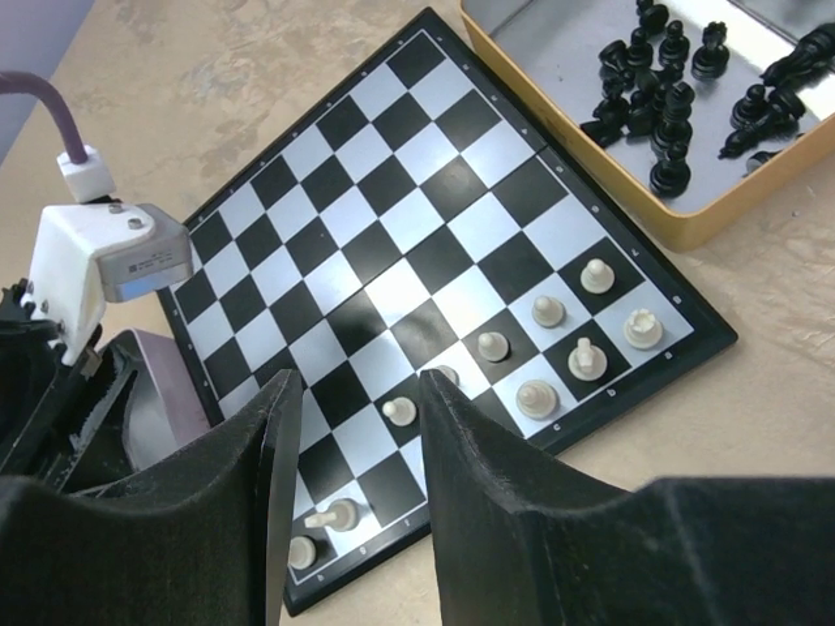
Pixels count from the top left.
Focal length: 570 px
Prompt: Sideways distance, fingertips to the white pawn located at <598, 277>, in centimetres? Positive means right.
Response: +11.9

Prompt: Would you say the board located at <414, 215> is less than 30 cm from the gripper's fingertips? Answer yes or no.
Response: Yes.

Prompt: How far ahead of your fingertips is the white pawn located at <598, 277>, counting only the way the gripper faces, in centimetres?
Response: 11.4

